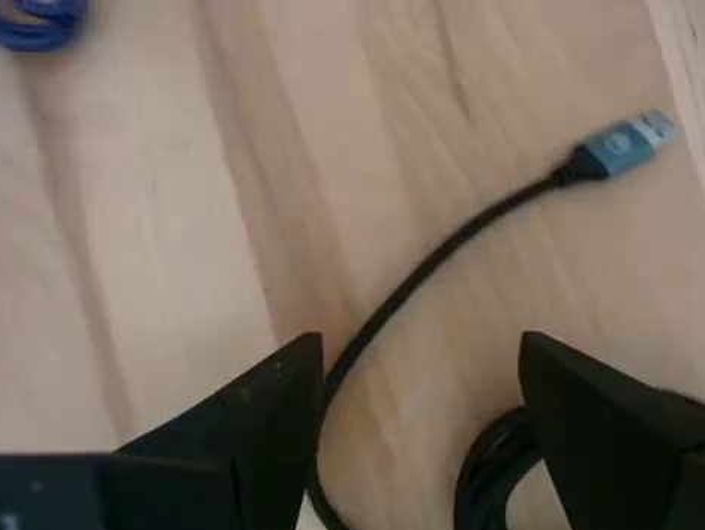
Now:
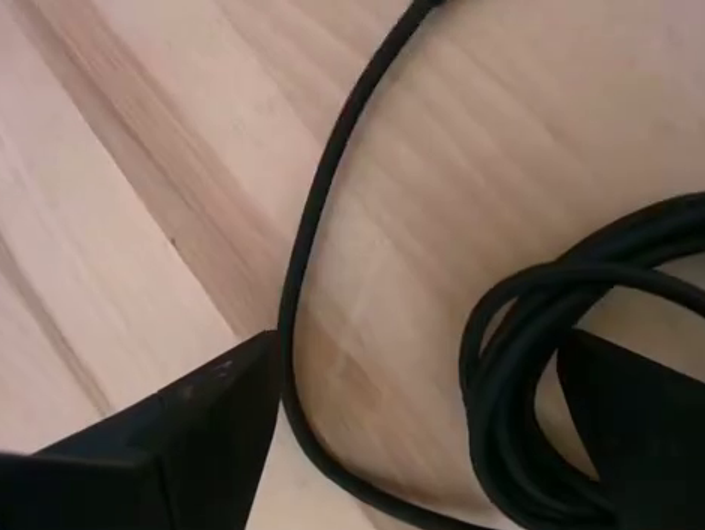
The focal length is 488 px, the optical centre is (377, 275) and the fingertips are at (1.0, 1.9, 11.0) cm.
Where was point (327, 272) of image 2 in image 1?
[391, 359]
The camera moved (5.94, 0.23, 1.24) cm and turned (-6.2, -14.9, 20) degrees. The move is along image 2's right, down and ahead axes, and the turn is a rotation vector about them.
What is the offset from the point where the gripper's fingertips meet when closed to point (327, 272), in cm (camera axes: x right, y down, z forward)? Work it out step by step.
In image 1: (391, 359)
Lens distortion: small
With the camera's turn undone = (391, 359) rotated by (6.2, 14.9, -20) degrees = (539, 276)
Shift in x = 539 − 327 = 212 px
Pixels from centre = 539 − 377 = 162 px
Depth = (focal length × move right − pixels from centre × move ahead) ÷ shift = (488 × 5.94 − 162 × 1.24) ÷ 212 = (2898.72 − 200.88) ÷ 212 = 2697.84 ÷ 212 = 12.7 cm
Right of the camera = (x − centre x) × depth ÷ focal length = (327 − 377) × 12.7 ÷ 488 = -1.3 cm
Down from the camera = (y − centre y) × depth ÷ focal length = (272 − 275) × 12.7 ÷ 488 = -0.1 cm
Offset = (right, down, depth) − fingertips = (-1.3, -0.1, 12.7) − (1.0, 1.9, 11.0) = (-2.3, -2.0, 1.7) cm
If I closed now, would that point be between the fingertips? no
